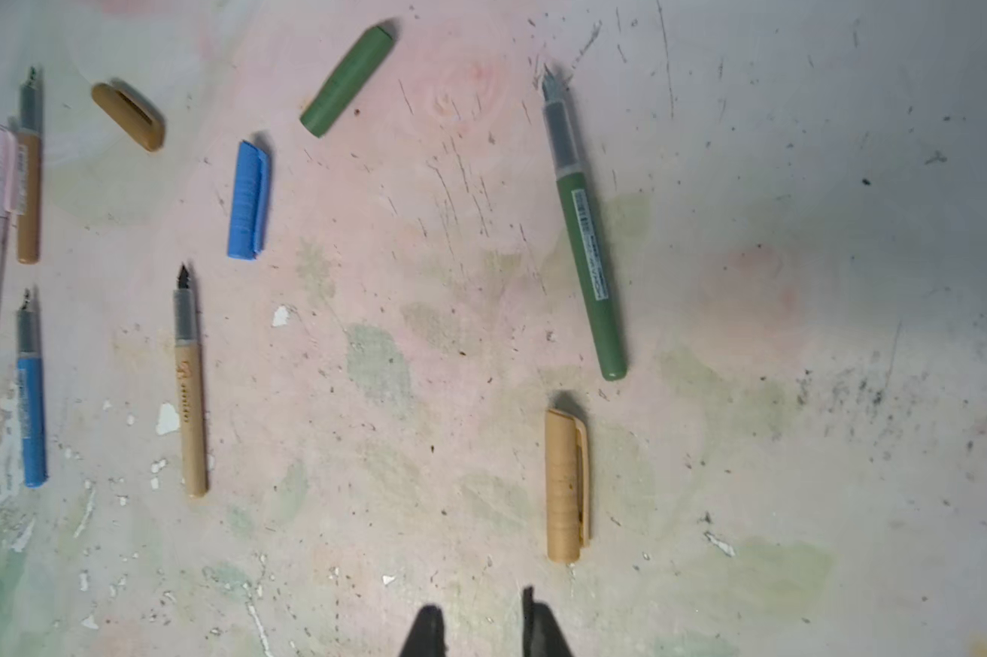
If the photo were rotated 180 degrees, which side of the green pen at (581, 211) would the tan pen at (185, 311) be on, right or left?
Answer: right
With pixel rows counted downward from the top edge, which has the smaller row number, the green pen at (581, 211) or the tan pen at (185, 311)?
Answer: the green pen
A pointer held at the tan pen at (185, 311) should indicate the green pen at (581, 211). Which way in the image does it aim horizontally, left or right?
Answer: right
